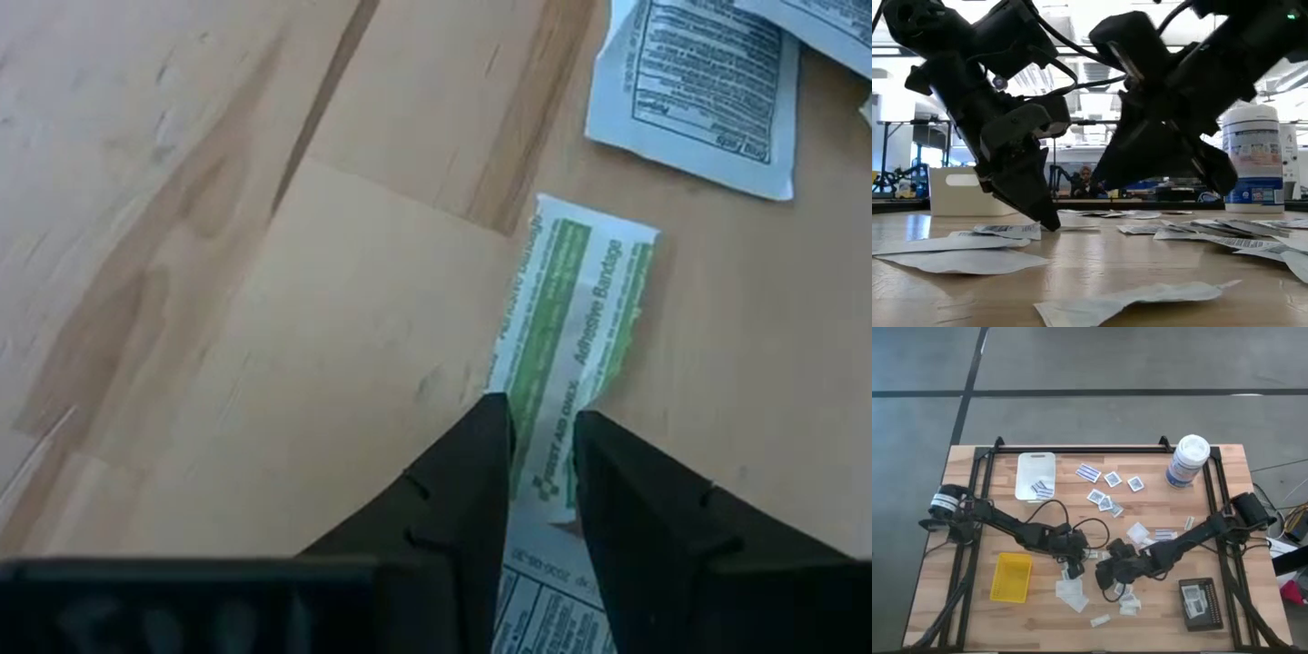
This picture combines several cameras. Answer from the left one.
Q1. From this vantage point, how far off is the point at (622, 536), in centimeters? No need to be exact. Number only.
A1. 8

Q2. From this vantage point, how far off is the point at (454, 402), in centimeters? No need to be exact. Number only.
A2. 12

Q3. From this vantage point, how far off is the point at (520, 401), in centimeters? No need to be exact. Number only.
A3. 12

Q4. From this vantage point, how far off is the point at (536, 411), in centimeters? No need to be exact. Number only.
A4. 11

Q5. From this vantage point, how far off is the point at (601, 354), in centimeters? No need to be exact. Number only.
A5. 12

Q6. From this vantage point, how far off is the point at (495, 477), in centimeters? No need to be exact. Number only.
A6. 9

